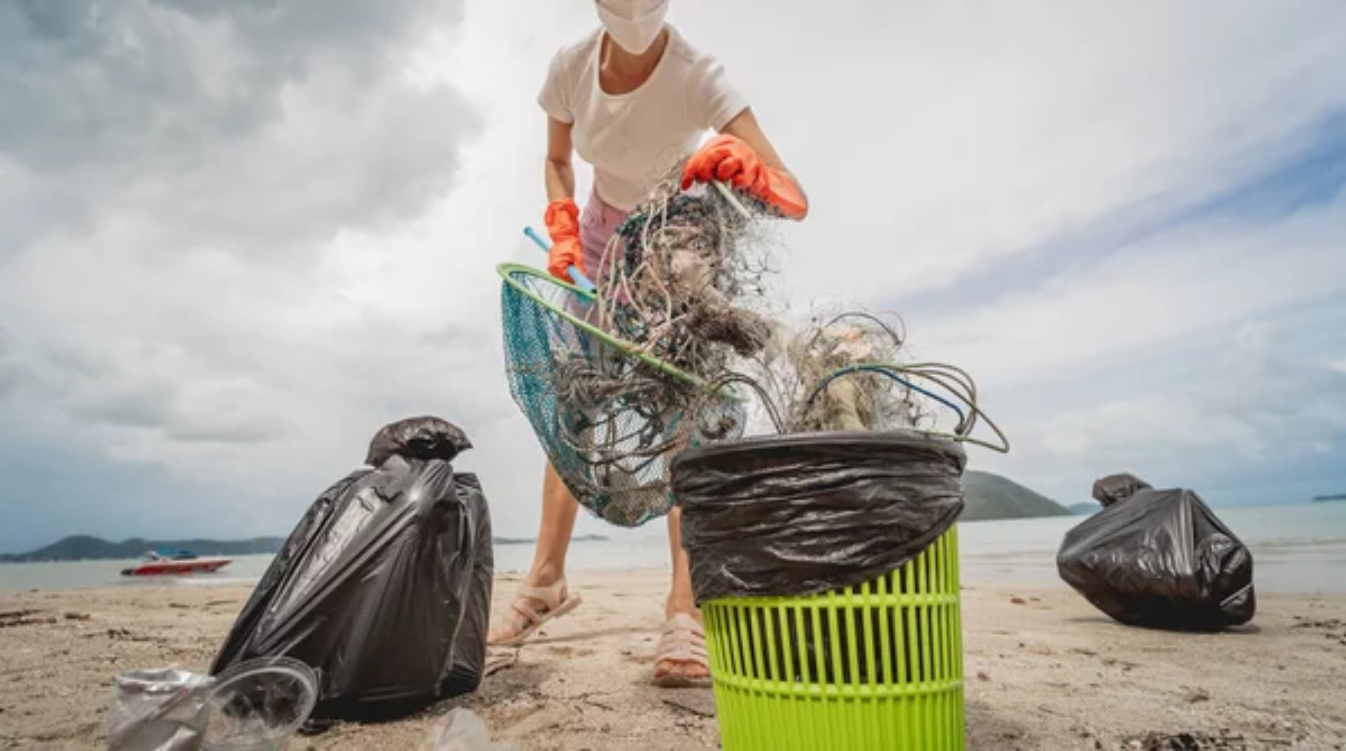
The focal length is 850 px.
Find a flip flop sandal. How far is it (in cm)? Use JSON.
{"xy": [535, 615], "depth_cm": 199.5}
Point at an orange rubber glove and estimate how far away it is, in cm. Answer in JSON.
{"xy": [743, 173], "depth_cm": 140.4}
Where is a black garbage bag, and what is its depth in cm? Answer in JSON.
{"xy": [382, 583], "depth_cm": 134.4}
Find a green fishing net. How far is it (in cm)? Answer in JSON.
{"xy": [604, 400], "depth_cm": 137.9}
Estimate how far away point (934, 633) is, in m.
1.047
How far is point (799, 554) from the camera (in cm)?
101.4
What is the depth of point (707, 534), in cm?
107.6
